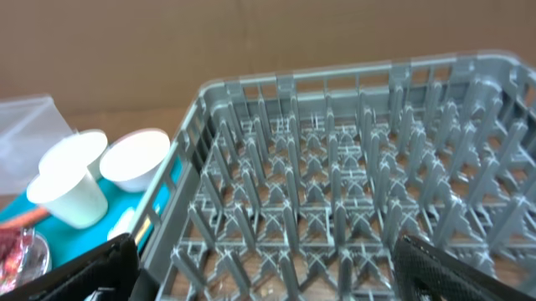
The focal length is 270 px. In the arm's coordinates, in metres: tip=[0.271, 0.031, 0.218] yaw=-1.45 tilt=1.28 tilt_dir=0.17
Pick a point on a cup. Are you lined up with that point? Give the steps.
Cup: at (64, 191)
Spot straight below the gripper: below the image
Error right in the image ≈ -0.305 m
Error up in the image ≈ 0.185 m
Image right, in the arm's axes = (cos(yaw), sin(yaw)) = (cos(-1.45), sin(-1.45)) = (0.121, -0.993)
Image up, in the arm's axes = (-sin(yaw), cos(yaw)) = (0.993, 0.121)
Move = error right × image right + error up × image up = -0.305 × (0.121, -0.993) + 0.185 × (0.993, 0.121) = (0.147, 0.325) m
Goal = tip + move = (0.271, 0.031) + (0.147, 0.325) = (0.418, 0.356) m
Distance to move = √(0.147² + 0.325²) = 0.357 m
Lined up (within 0.02 m)? 0.357 ≥ 0.02, so no
